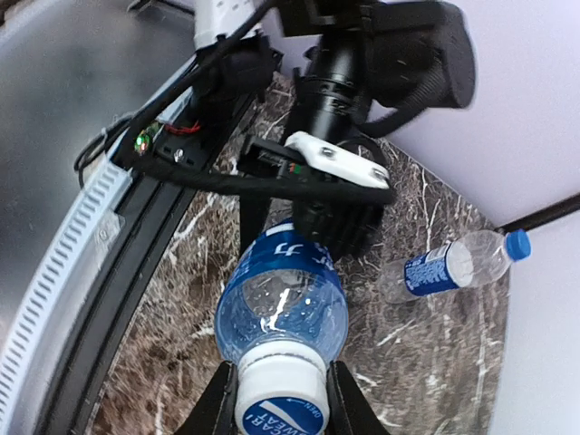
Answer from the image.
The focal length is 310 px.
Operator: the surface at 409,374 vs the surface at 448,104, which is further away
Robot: the surface at 409,374
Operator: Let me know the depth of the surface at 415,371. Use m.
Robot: 0.421 m
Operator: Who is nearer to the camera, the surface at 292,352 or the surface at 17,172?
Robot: the surface at 292,352
